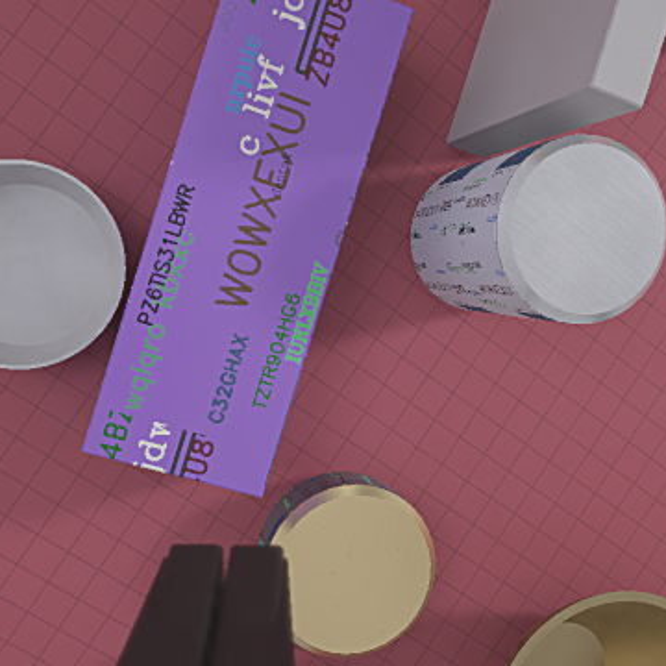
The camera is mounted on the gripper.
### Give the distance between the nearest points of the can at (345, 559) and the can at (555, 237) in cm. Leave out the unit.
10

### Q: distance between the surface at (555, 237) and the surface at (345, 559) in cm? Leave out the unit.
18

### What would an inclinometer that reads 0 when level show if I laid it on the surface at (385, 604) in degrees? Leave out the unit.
0

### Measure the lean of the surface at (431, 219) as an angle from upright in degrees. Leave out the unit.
0

